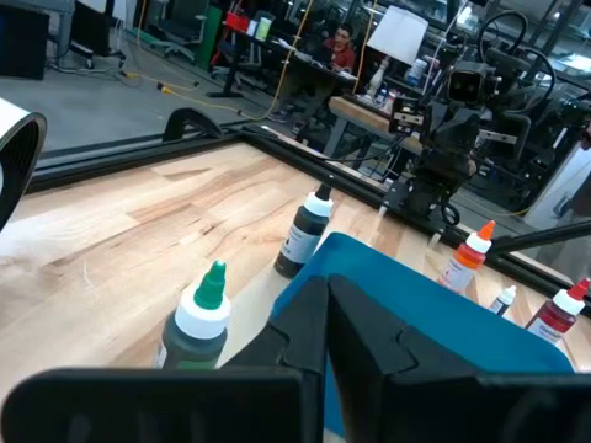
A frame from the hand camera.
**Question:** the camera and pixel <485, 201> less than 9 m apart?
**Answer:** Yep.

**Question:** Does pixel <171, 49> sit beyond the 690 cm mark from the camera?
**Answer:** Nope.

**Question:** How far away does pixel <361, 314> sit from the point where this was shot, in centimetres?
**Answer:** 7.9 cm.

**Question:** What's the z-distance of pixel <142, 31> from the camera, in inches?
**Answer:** 178.3 in.

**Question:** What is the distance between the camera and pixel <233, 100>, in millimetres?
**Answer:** 4317 mm.

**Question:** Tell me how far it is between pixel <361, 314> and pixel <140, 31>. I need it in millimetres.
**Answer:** 5274 mm.

